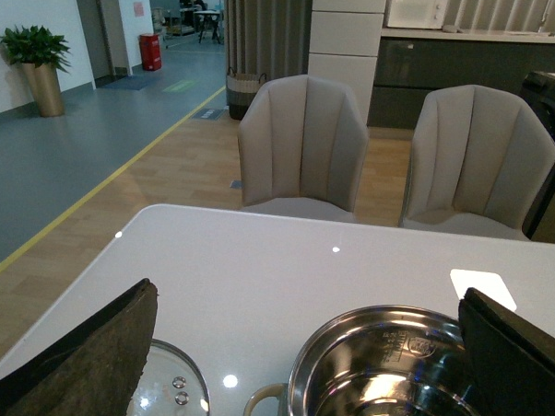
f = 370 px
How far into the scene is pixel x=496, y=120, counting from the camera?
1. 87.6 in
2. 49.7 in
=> 2
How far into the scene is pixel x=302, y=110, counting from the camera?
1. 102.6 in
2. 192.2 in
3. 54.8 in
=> 3
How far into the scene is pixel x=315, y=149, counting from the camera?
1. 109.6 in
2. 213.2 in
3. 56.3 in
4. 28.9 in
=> 3
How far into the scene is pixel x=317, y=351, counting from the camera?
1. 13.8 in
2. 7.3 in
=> 1
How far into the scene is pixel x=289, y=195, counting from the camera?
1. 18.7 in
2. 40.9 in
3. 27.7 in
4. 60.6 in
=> 4
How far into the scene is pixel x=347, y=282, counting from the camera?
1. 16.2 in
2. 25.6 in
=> 2
